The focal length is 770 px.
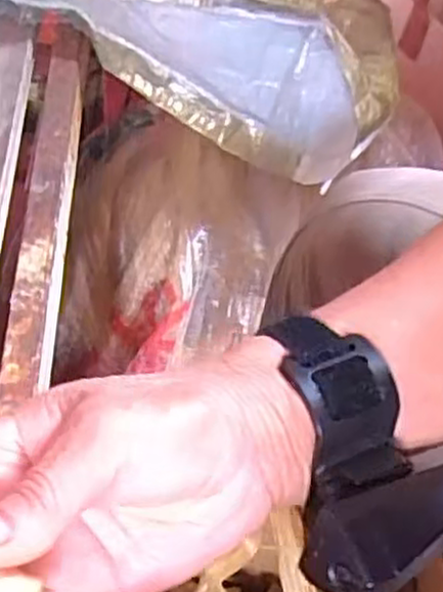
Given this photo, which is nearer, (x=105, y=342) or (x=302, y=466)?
(x=302, y=466)

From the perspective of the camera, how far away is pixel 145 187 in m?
0.61

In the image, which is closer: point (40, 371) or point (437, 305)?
point (437, 305)

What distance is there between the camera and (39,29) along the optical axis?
0.58m

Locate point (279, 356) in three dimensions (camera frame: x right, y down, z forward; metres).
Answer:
(0.021, 0.022, 0.278)

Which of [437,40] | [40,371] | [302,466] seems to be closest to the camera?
[302,466]

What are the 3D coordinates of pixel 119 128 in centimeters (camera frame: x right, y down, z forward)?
(-8.9, -14.1, 67.4)

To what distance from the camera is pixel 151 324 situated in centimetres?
60.5

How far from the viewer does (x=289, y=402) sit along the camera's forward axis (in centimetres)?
26.8

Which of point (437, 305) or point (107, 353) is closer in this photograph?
point (437, 305)

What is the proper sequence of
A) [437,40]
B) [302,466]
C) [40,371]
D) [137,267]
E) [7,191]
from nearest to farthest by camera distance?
[302,466] → [40,371] → [7,191] → [137,267] → [437,40]

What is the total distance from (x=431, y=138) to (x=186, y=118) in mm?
272

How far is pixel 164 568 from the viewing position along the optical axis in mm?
256

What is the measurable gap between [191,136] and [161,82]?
0.05 metres

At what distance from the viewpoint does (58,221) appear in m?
0.47

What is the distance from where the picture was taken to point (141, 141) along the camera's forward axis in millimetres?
654

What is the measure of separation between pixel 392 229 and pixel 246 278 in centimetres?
28.3

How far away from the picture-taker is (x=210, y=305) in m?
0.63

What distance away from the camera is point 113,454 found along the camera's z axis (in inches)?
9.03

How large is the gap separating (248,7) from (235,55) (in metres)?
0.09

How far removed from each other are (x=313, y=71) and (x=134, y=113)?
15.5 cm

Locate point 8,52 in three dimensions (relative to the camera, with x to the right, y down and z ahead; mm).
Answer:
(-152, -171, 561)

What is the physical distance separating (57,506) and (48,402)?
4.3 centimetres
